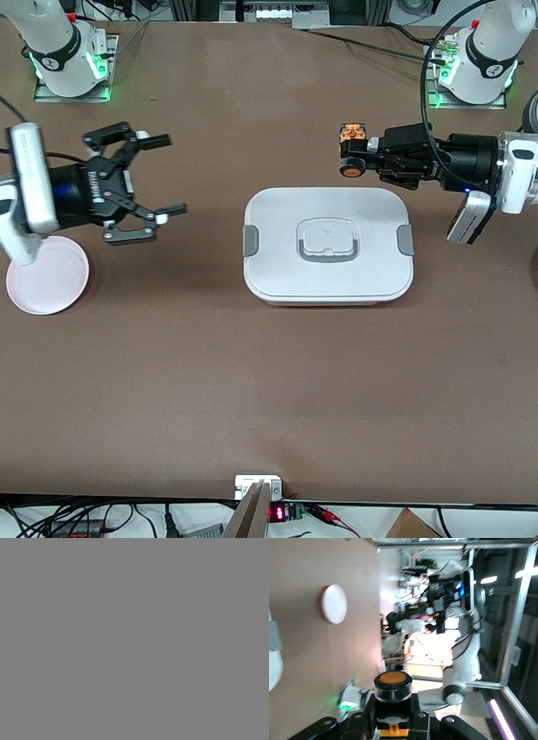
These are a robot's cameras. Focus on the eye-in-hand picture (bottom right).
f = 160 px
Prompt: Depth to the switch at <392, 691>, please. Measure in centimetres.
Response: 13.7 cm

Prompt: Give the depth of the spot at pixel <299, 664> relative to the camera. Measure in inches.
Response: 24.3 in

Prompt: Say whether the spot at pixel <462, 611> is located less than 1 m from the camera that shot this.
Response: yes

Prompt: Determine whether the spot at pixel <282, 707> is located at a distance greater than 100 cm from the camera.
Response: no

